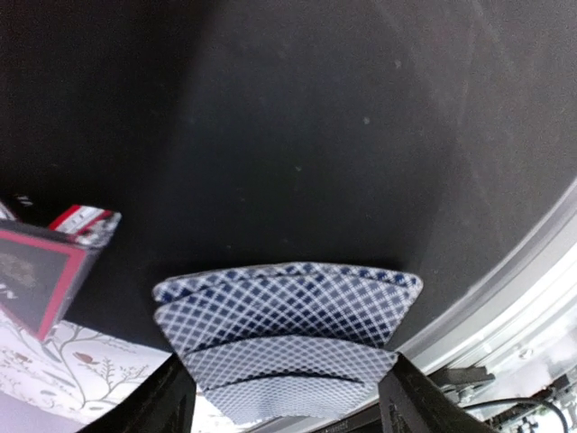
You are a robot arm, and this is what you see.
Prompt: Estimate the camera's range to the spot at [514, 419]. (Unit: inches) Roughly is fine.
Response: 72

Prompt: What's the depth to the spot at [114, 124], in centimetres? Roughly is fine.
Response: 4

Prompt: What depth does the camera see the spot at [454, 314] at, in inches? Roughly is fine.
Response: 5

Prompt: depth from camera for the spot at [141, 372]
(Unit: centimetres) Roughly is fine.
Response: 11

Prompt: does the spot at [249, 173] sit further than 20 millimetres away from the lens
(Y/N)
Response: Y

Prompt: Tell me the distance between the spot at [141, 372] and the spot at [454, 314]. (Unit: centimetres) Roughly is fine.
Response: 14

